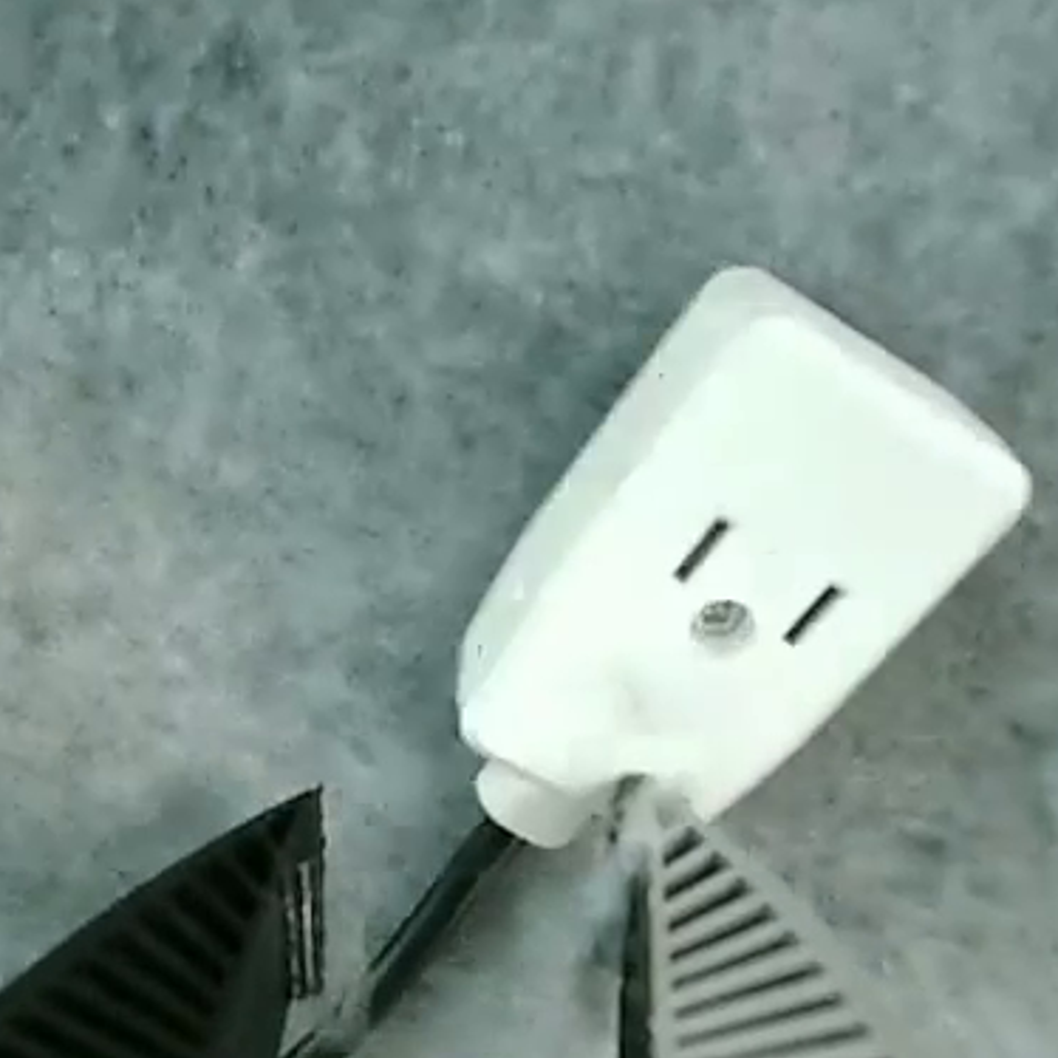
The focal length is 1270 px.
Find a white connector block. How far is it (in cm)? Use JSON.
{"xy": [779, 496], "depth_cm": 10.8}
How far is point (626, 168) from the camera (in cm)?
11.8
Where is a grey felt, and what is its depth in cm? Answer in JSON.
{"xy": [38, 383], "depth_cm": 13.3}
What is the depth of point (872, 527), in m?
0.108
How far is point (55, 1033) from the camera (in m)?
0.094
